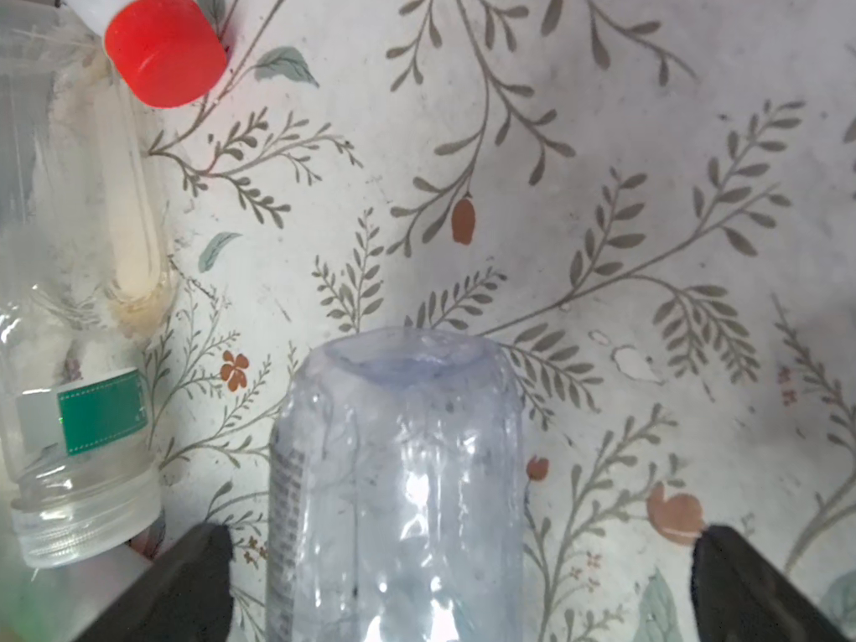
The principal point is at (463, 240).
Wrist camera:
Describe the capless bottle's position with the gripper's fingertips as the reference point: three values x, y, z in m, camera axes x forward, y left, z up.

[0.073, 0.128, 0.041]

